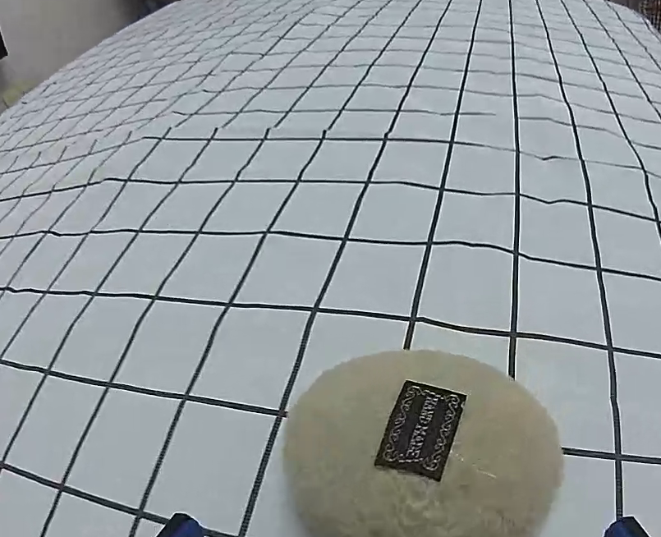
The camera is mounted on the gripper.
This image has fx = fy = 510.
(1) Out of the point at (227, 385) and the point at (496, 90), which is closer in?
Solution: The point at (227, 385).
(2) In this picture, how far from the camera is the point at (256, 410) (m)?
Solution: ~0.172m.
(3) how far between the point at (42, 473) and the point at (426, 221)
[m]
Solution: ~0.203m.
(4) Estimate how far from the lens the point at (426, 221) is. [m]
Solution: ~0.238m.
(5) What's the camera depth reading for the point at (553, 484) (m)?
Solution: ~0.108m.
(6) Which is farther away in this picture, the point at (279, 48) or the point at (42, 473)?
Solution: The point at (279, 48).
